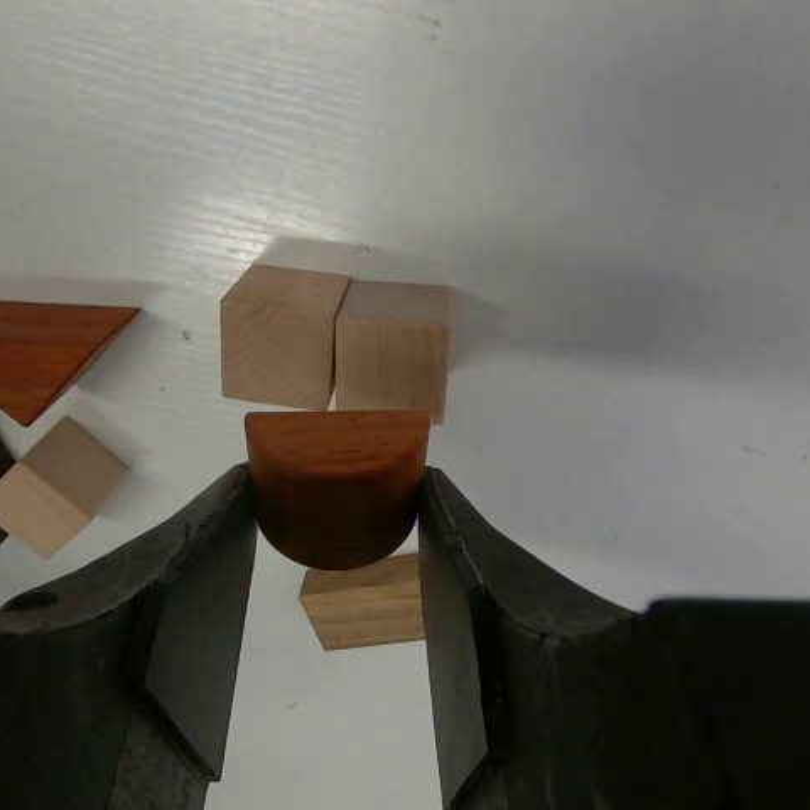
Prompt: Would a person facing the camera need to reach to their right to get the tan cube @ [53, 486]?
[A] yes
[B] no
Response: A

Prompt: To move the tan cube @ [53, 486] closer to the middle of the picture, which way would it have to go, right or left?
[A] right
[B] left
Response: A

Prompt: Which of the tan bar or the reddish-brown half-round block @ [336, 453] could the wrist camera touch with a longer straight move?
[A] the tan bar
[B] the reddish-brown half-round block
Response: A

